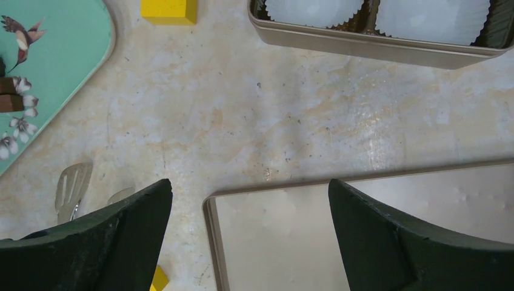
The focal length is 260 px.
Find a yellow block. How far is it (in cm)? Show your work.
Position in the image: (172, 12)
Edges: (140, 12), (196, 12)
Size in pixels = 196 - 140 = 56 px
True size ≈ 5.5 cm
Depth = focal length · true size / size in pixels = 260 · 5.5 / 56 = 25.5 cm
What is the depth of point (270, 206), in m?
0.286
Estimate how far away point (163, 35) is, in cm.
28.7
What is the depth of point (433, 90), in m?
0.244
